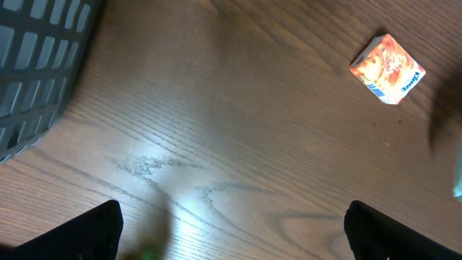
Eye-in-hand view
tool-frame planar TCP move to the orange box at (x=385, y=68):
18.4 centimetres to the right, 1.7 centimetres up.
forward gap from the jaw tips along the gripper's pointing direction to the orange box:
21.3 centimetres.
